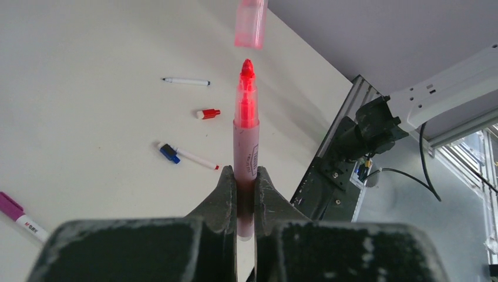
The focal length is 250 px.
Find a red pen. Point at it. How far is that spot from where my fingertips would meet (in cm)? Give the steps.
Where the fingertips would meet: at (247, 172), depth: about 14.9 cm
Red pen: at (246, 120), depth: about 9.9 cm
Forward = object depth - fingertip depth = 9.9 - 14.9 = -5.0 cm
Right of the fingertips: about 0.0 cm
Down from the fingertips: about -2.6 cm
Distance = sqrt(forward^2 + right^2 + down^2) = sqrt((-5.0)^2 + 0.0^2 + (-2.6)^2) = 5.6 cm
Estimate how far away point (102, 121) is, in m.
0.368
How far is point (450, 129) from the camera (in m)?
0.721
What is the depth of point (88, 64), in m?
0.399
